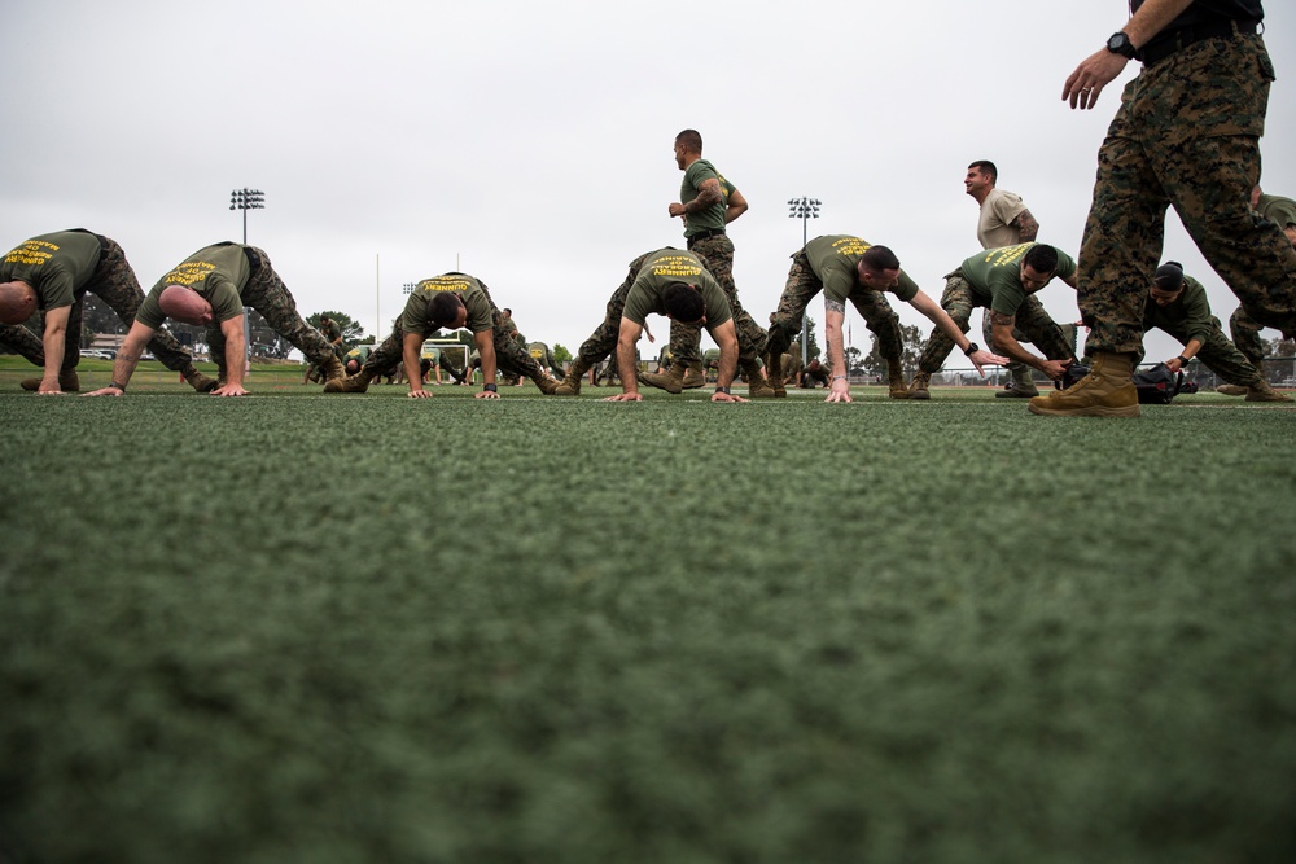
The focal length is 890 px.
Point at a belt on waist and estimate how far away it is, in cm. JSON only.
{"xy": [1192, 36], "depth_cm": 281.2}
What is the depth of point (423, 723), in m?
1.254
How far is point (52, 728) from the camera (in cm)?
124.3
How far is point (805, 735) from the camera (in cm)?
124.0
